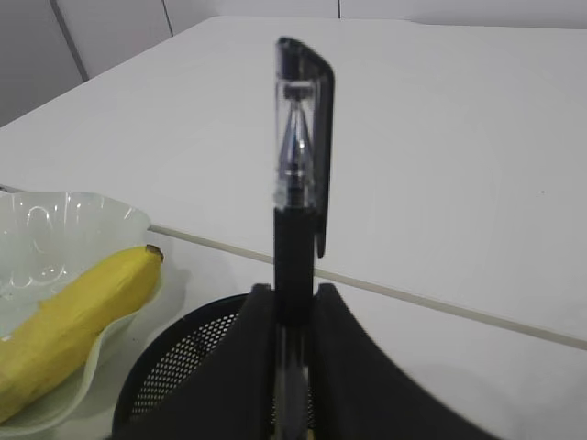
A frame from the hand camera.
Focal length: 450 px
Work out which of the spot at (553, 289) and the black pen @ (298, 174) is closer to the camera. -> The black pen @ (298, 174)
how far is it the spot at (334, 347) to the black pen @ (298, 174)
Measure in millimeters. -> 37 millimeters
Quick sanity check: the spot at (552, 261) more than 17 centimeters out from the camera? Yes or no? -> Yes
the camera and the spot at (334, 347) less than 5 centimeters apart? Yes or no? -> No
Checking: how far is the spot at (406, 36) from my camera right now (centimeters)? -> 72.0 centimeters
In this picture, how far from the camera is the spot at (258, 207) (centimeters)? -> 40.3 centimeters
